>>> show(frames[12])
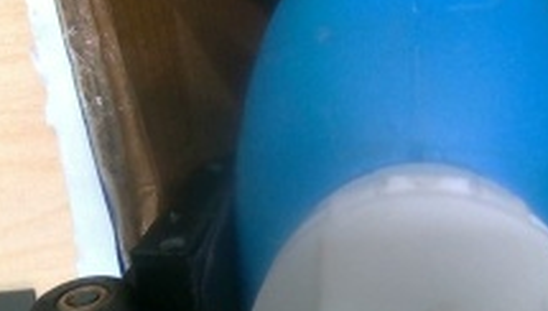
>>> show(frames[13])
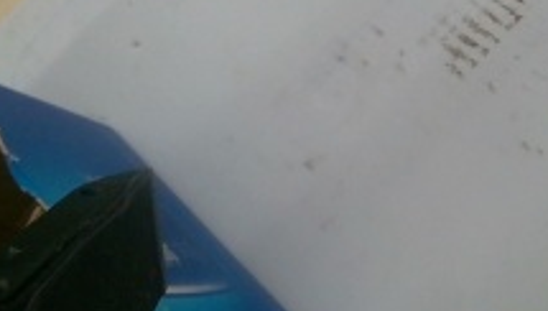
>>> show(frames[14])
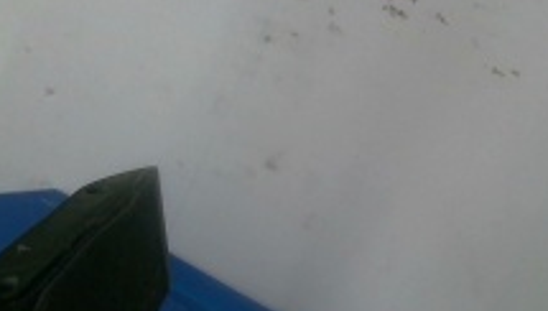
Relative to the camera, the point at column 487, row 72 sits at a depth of twelve inches.
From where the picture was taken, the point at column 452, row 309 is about twelve inches away.
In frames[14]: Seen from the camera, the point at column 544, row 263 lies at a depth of eleven inches.
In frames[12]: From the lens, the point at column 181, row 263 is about three inches away.
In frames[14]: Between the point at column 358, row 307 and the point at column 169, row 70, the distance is seven inches.
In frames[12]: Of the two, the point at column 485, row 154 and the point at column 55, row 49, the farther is the point at column 55, row 49.
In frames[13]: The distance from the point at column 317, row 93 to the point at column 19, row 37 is nine inches.
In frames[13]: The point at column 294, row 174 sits fifteen inches from the camera.
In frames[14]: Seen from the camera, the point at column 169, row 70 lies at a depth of fourteen inches.
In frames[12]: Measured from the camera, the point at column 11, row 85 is twelve inches away.
